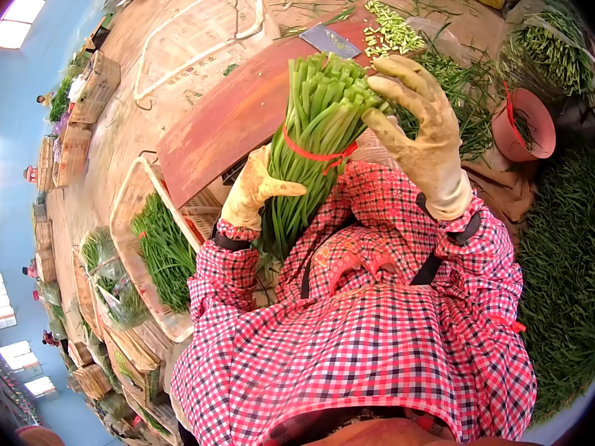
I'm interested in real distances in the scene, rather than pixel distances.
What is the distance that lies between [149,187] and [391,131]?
1.072m

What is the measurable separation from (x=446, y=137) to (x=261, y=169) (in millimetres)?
257

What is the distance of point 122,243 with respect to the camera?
909 millimetres

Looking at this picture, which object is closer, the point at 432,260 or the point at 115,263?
the point at 432,260

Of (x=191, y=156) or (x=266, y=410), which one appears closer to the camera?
(x=266, y=410)

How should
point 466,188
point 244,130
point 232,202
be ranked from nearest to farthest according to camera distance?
point 466,188 → point 232,202 → point 244,130

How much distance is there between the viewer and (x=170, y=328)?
2.599ft

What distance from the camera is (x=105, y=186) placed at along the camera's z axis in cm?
142.1

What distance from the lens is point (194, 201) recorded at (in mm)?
851

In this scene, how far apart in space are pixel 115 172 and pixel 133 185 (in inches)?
35.24

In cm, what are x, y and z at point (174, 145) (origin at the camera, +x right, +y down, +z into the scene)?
(-41.8, -26.0, 67.0)

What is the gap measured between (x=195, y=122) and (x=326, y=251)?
0.584 meters

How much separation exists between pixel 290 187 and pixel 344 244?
13.4cm

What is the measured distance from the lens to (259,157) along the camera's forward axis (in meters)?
0.340

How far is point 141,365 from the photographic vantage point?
96.0 centimetres

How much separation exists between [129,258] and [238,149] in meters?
0.819

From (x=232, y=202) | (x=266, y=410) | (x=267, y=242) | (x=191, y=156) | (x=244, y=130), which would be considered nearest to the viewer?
(x=266, y=410)

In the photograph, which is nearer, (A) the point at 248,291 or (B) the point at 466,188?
(B) the point at 466,188

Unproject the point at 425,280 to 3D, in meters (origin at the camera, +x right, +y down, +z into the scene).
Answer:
(0.219, 0.099, 0.343)

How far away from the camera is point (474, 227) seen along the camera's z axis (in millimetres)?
215

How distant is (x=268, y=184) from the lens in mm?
329

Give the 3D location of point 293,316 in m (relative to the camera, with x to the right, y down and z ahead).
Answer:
(-0.005, 0.135, 0.312)

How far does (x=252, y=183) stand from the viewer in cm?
33.8
